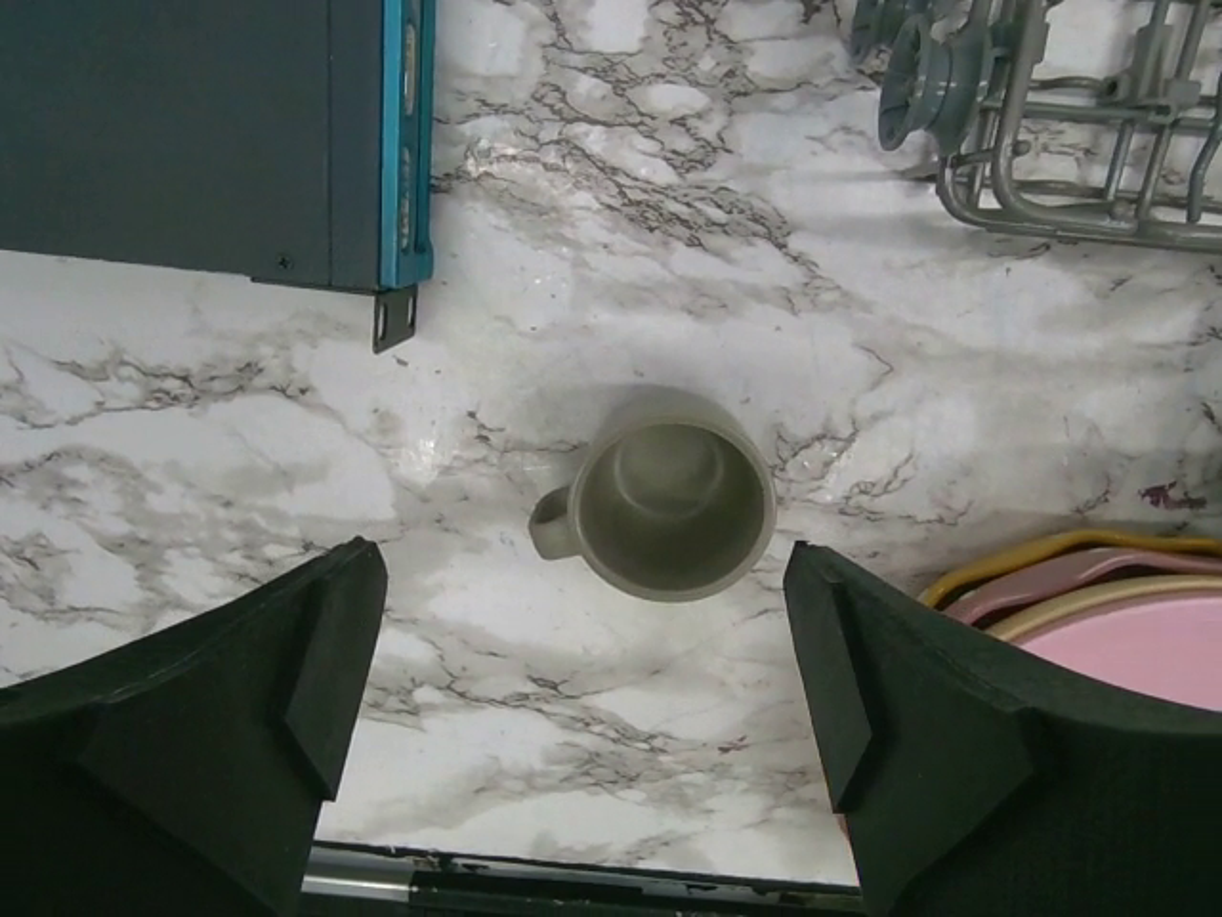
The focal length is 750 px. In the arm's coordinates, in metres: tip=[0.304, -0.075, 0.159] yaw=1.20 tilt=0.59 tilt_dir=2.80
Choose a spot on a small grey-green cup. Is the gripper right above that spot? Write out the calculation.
Small grey-green cup: pixel (669, 511)
Where the gripper would land: (602, 446)
Offset right in the picture ~ 0.024 m
Offset up in the picture ~ -0.037 m
Picture right, in the arm's axes = (cos(yaw), sin(yaw)) = (cos(1.20), sin(1.20)) = (0.362, 0.932)
Picture up, in the arm's axes = (-sin(yaw), cos(yaw)) = (-0.932, 0.362)
Move = offset right * picture right + offset up * picture up = 0.024 * (0.362, 0.932) + (-0.037) * (-0.932, 0.362) = (0.043, 0.009) m
Target = tip + move = (0.304, -0.075) + (0.043, 0.009) = (0.347, -0.066) m
Distance to move = sqrt(0.043**2 + 0.009**2) = 0.044 m
Lined up (within 0.02 m)? 0.044 >= 0.02, so no
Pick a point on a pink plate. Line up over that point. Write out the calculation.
Pink plate: pixel (1152, 644)
Where the gripper would land: (602, 446)
Offset right in the picture ~ 0.180 m
Offset up in the picture ~ -0.062 m
Picture right, in the arm's axes = (cos(yaw), sin(yaw)) = (cos(1.20), sin(1.20)) = (0.362, 0.932)
Picture up, in the arm's axes = (-sin(yaw), cos(yaw)) = (-0.932, 0.362)
Move = offset right * picture right + offset up * picture up = 0.180 * (0.362, 0.932) + (-0.062) * (-0.932, 0.362) = (0.123, 0.145) m
Target = tip + move = (0.304, -0.075) + (0.123, 0.145) = (0.427, 0.070) m
Distance to move = sqrt(0.123**2 + 0.145**2) = 0.190 m
Lined up before moving (within 0.02 m)? 0.190 >= 0.02, so no
